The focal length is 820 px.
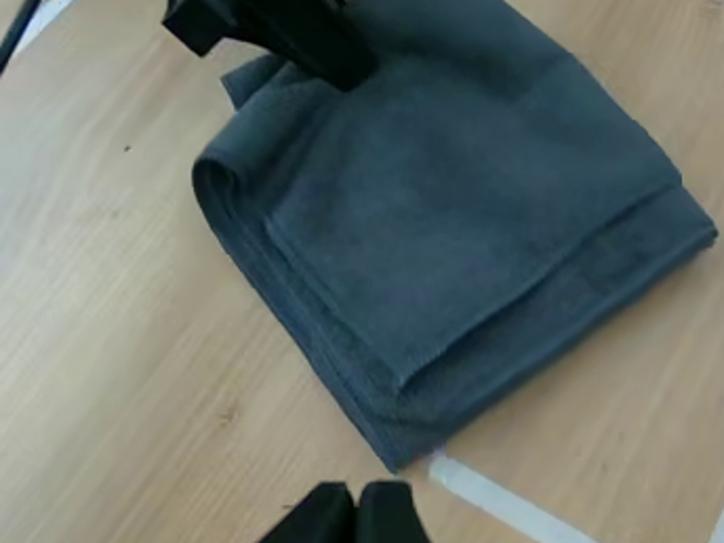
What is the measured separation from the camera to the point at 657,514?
1.024 feet

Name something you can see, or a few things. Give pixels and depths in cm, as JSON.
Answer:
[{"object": "towel", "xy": [447, 207], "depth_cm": 36.0}]

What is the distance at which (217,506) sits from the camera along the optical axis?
34.4 centimetres

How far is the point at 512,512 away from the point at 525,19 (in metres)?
0.237

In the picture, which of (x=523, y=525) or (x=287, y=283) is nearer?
(x=523, y=525)

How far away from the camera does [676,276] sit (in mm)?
358

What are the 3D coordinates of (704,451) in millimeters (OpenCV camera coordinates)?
(141, 74, 320)

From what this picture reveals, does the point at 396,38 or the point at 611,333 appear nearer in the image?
the point at 611,333

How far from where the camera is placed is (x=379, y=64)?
0.402m

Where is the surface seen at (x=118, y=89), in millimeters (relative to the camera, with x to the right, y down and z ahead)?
(-130, -99, 462)

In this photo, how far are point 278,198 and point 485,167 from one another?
0.096 m

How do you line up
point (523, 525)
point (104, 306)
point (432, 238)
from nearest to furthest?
point (523, 525), point (432, 238), point (104, 306)

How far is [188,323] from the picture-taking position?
1.273 feet

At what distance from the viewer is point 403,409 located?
32.7 cm

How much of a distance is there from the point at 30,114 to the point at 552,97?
0.920 feet

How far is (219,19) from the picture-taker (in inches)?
13.24

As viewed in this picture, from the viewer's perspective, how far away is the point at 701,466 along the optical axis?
12.51 inches
